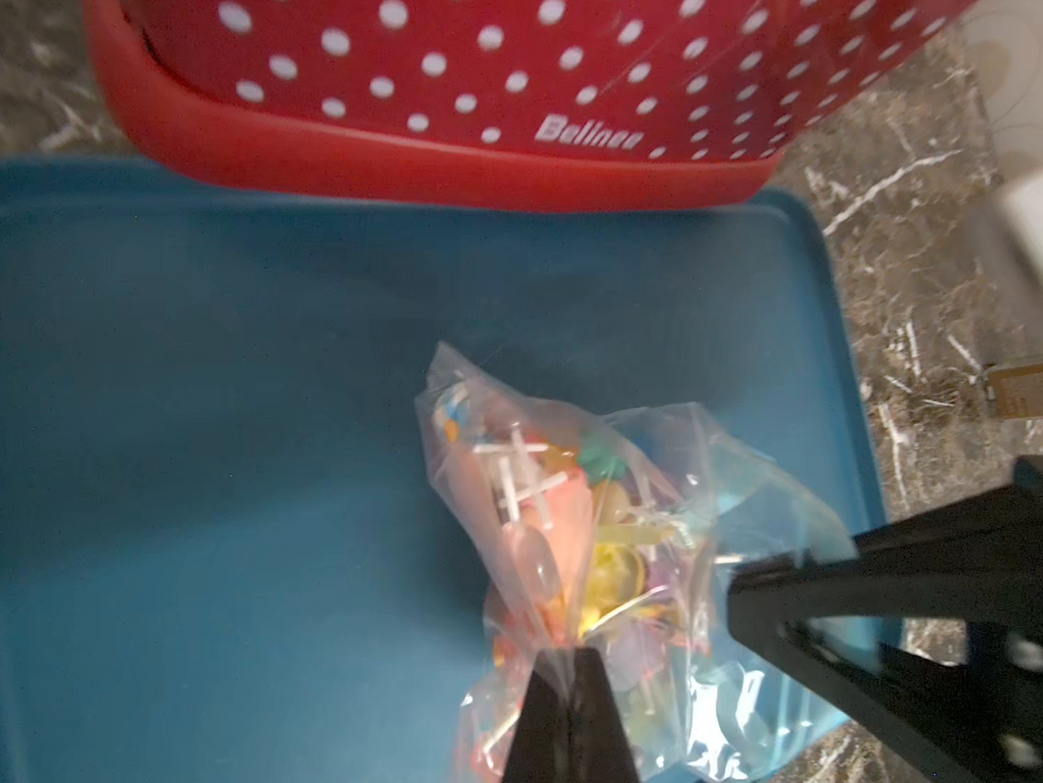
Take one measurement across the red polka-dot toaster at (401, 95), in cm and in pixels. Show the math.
Physical size ≈ 25.3 cm
Edges: (103, 95), (858, 95)
Size in the image = 858 − 103 = 755 px
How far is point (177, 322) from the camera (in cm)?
14.7
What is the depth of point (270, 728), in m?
0.14
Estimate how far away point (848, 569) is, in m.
0.12
